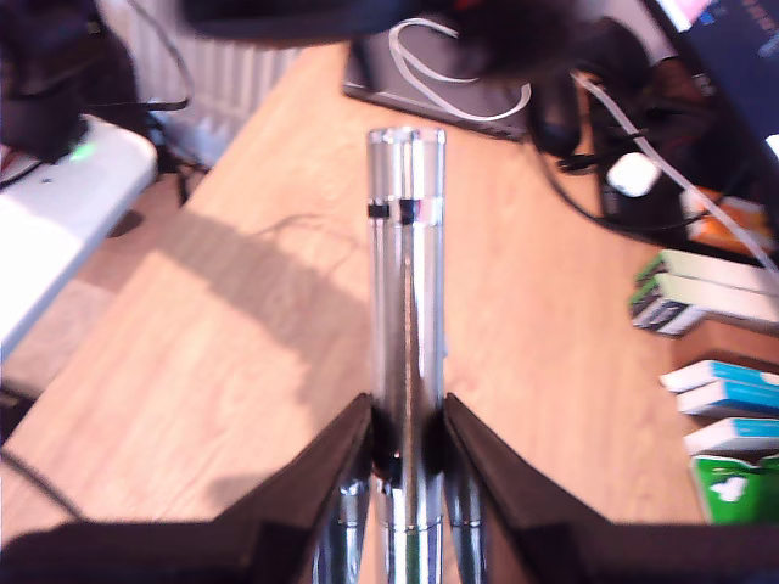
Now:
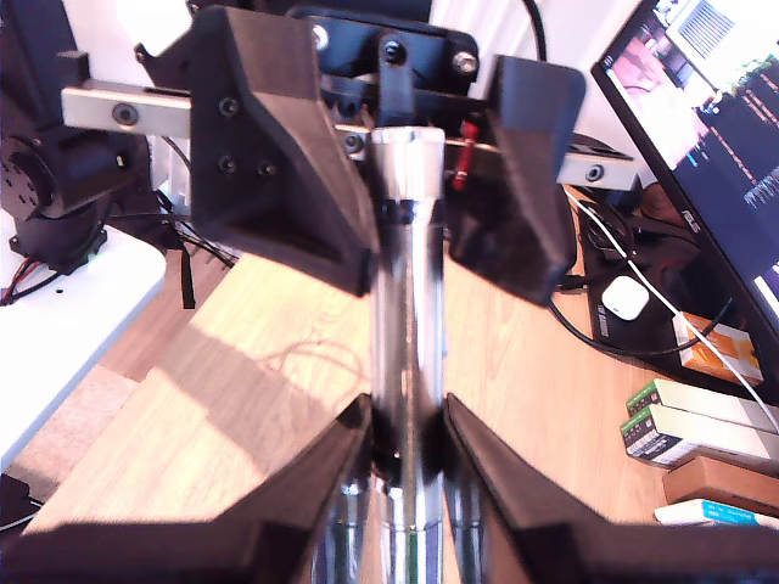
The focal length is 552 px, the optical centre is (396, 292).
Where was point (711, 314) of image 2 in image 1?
[722, 186]
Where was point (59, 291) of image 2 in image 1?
[45, 180]
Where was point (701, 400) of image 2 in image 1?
[710, 269]
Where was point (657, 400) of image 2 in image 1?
[665, 270]
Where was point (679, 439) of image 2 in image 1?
[687, 306]
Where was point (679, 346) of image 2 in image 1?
[687, 220]
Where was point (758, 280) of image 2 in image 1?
[771, 139]
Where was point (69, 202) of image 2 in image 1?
[46, 75]
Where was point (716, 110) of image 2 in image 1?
out of view
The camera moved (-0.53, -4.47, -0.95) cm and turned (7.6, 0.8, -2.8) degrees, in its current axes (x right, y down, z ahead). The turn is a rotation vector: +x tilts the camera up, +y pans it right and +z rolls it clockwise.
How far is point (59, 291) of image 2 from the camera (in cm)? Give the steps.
In image 1: (45, 180)
Lens distortion: small
With the camera's turn undone = (45, 180) rotated by (-7.6, -0.8, 2.8) degrees = (45, 237)
Parallax in y = 237 - 291 = -54 px
Pixels from centre = 237 - 292 = -55 px
Depth = (focal length * move down - pixels from centre * move ahead) / parallax = (552 * (-4.47) - (-55) * (-0.95)) / (-54) = (-2467.44 - 52.25) / (-54) = -2519.69 / (-54) = 46.7 cm
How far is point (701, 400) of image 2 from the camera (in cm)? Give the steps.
In image 1: (710, 269)
Lens distortion: small
With the camera's turn undone = (710, 269) rotated by (-7.6, -0.8, 2.8) degrees = (700, 357)
Parallax in y = 357 - 400 = -43 px
Pixels from centre = 357 - 292 = 65 px
Depth = (focal length * move down - pixels from centre * move ahead) / parallax = (552 * (-4.47) - 65 * (-0.95)) / (-43) = (-2467.44 - (-61.75)) / (-43) = -2405.69 / (-43) = 55.9 cm
